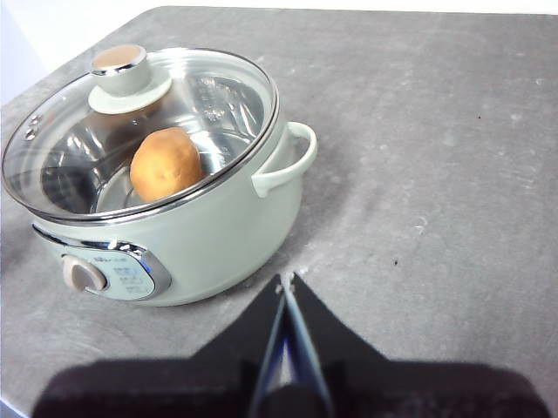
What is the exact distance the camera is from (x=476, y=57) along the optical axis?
57.0 centimetres

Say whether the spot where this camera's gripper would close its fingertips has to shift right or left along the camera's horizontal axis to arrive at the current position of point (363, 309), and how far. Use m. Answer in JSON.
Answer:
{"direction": "right", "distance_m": 0.067}

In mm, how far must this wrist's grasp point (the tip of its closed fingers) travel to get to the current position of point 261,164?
186

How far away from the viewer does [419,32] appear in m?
0.649

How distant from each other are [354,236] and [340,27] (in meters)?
0.483

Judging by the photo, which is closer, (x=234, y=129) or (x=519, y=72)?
(x=234, y=129)

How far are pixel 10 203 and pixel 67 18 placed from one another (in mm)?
794

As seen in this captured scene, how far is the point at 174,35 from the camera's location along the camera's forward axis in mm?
834

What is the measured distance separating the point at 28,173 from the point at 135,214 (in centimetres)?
14.2

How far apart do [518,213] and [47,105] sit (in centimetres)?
46.5

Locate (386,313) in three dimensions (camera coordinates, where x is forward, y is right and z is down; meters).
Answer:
(0.336, 0.086, 0.090)

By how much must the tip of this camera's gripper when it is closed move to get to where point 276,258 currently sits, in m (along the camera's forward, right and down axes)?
(0.263, -0.009, 0.025)

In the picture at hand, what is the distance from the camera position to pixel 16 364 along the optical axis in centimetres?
36.6

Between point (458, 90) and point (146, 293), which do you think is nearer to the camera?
point (146, 293)

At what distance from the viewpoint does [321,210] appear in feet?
1.406

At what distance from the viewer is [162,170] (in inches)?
14.32

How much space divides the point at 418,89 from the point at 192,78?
0.309 m

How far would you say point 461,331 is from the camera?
12.36 inches

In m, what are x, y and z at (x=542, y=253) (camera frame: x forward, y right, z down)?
(0.346, 0.225, 0.040)

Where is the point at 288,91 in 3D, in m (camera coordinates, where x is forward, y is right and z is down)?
(0.604, 0.003, -0.180)

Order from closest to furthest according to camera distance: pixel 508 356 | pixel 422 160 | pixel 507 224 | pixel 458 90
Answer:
pixel 508 356, pixel 507 224, pixel 422 160, pixel 458 90

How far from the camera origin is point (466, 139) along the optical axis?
46.0 centimetres

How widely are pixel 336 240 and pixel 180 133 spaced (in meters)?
0.191

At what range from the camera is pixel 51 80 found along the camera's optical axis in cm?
78.5

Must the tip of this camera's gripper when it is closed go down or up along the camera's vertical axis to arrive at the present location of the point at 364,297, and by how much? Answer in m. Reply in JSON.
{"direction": "down", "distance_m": 0.054}

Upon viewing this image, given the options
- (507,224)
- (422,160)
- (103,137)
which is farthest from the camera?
(422,160)

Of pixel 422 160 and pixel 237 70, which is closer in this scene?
pixel 237 70
